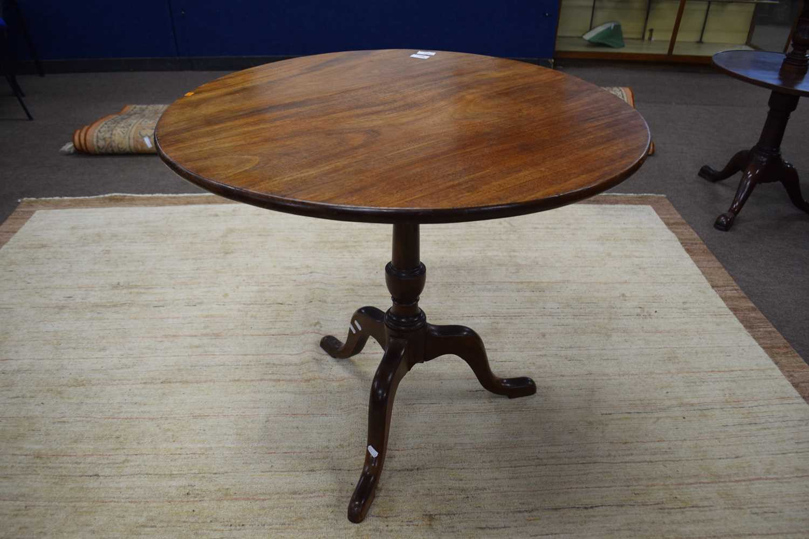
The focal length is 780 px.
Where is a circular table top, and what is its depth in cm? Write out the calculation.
Location: (402, 139)
Edges: (155, 135), (649, 139)
Size in pixels = sqrt((649 - 155)^2 + (139 - 135)^2) = 494 px
True size ≈ 84.0 cm
Distance from the camera = focal length * true size / size in pixels = 780 * 84.0 / 494 = 132.6 cm
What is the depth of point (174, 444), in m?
1.668
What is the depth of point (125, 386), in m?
1.822
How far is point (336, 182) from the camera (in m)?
1.179
